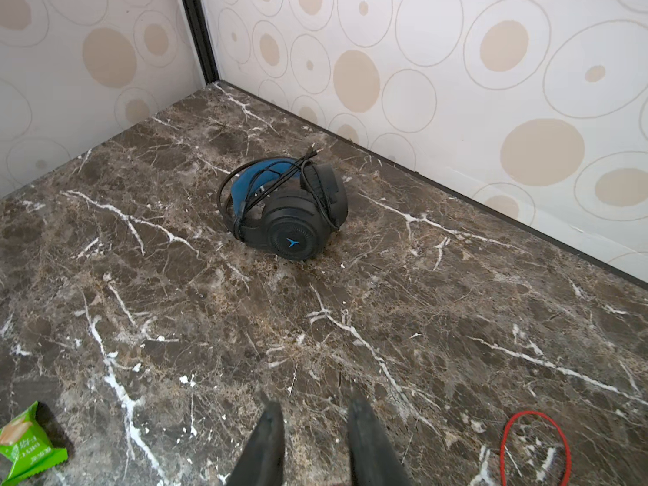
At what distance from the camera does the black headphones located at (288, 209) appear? Approx. 37.9 centimetres.
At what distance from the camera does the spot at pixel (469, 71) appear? Approx. 44.6 centimetres.
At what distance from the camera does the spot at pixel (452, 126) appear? Approx. 51.0 centimetres.
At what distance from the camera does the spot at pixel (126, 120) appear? Approx. 68.2 centimetres.
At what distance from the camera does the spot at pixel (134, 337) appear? Approx. 37.7 centimetres.
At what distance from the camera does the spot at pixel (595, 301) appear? Approx. 42.2 centimetres.
